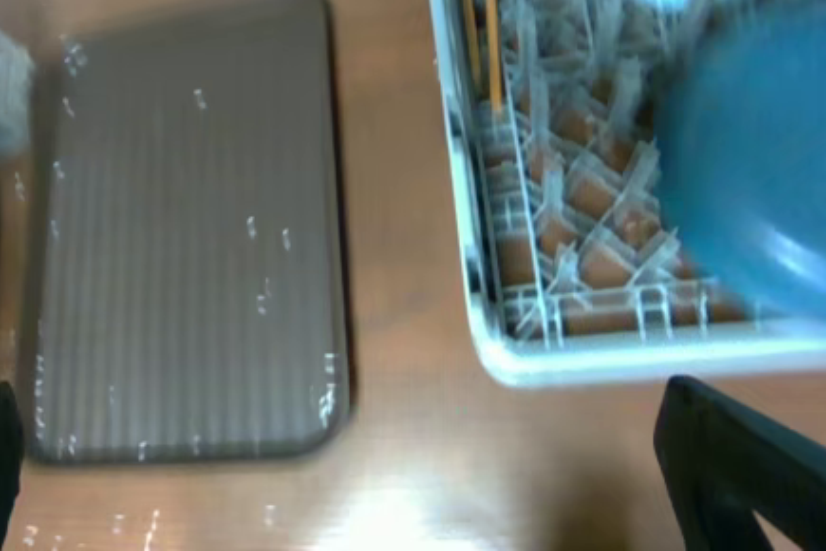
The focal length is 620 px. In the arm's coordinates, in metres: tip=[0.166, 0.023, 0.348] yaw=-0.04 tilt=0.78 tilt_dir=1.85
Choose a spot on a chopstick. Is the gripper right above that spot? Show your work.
Chopstick: pixel (469, 25)
Going straight down, the gripper lands at: (500, 407)
Error right in the picture: about -0.003 m
Error up in the picture: about 0.282 m
Picture right, in the arm's axes = (cos(yaw), sin(yaw)) = (cos(-0.04), sin(-0.04)) = (0.999, -0.040)
Picture up, in the arm's axes = (-sin(yaw), cos(yaw)) = (0.040, 0.999)
Move = error right * picture right + error up * picture up = -0.003 * (0.999, -0.040) + 0.282 * (0.040, 0.999) = (0.008, 0.282) m
New position = tip + move = (0.166, 0.023) + (0.008, 0.282) = (0.174, 0.305) m
Length of the move = sqrt(0.008^2 + 0.282^2) = 0.282 m
Lined up (within 0.02 m)? 0.282 >= 0.02, so no
